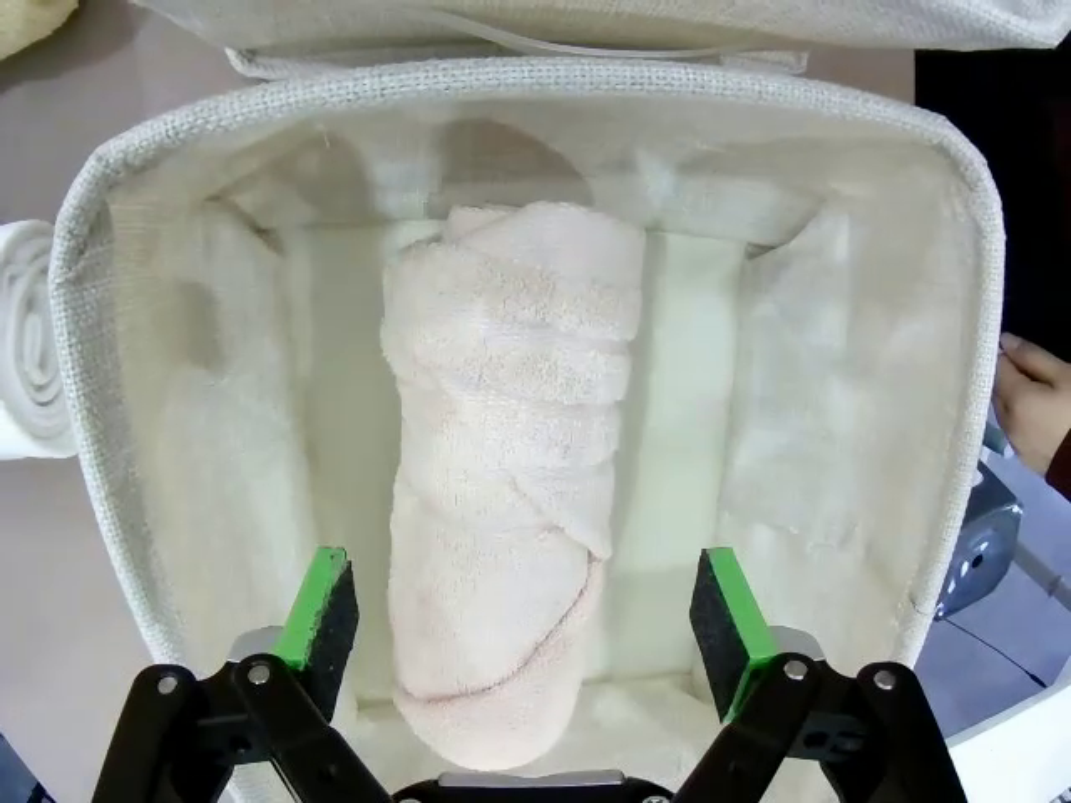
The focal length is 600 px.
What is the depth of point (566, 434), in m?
0.166
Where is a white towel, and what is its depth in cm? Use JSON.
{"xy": [511, 313], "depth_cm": 15.1}
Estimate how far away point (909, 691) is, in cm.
8.1
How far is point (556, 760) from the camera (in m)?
0.255
